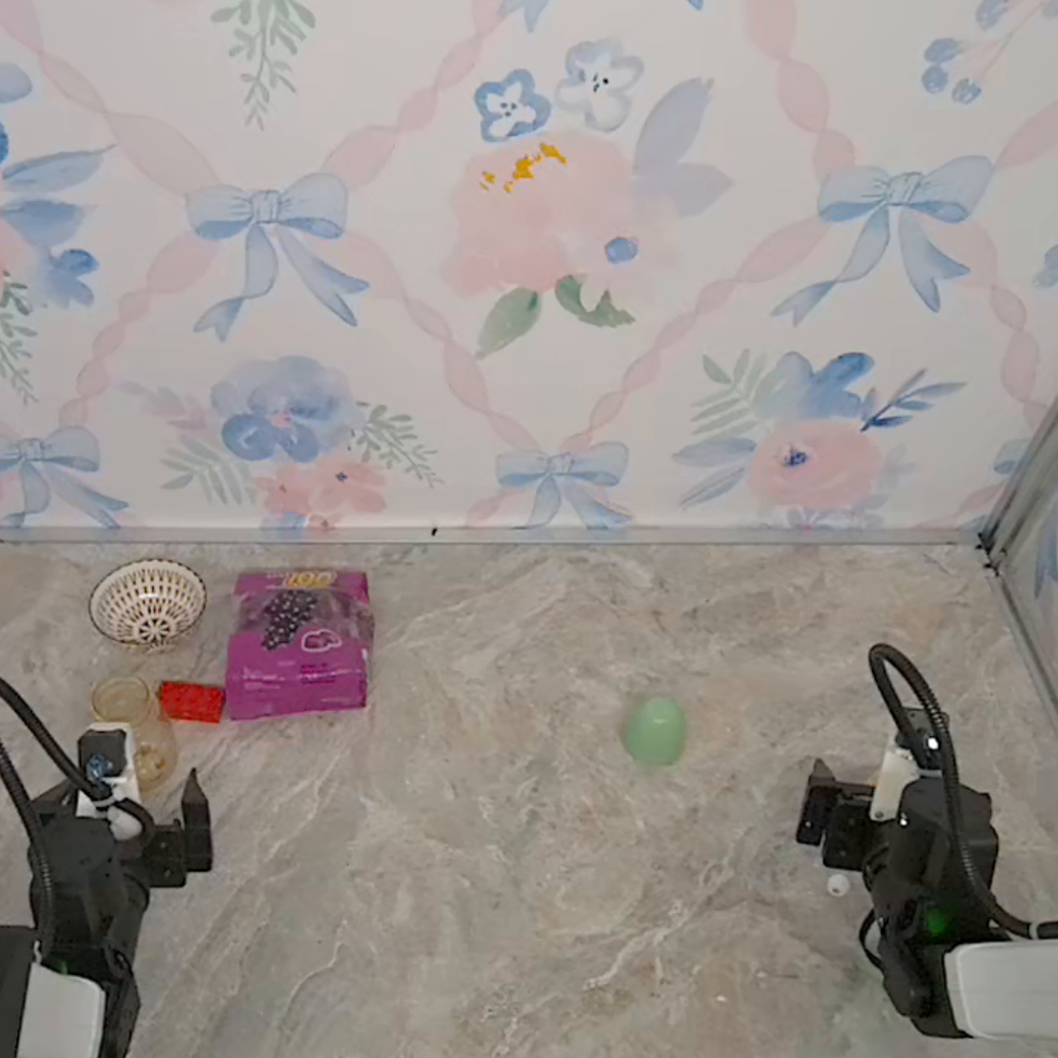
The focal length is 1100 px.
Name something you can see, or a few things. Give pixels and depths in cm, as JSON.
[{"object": "green bottle cap", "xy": [655, 730], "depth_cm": 104.4}, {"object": "patterned white bowl", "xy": [147, 602], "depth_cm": 115.4}, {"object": "purple snack box", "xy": [300, 642], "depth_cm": 105.4}]
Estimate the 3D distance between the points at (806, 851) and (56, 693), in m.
0.730
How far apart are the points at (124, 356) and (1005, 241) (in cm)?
83.5
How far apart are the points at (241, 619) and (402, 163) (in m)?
0.447
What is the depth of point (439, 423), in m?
1.160
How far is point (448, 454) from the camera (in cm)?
119.4
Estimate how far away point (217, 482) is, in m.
1.223
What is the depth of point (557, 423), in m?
1.165
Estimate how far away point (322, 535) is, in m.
1.271
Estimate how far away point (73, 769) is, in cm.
78.4
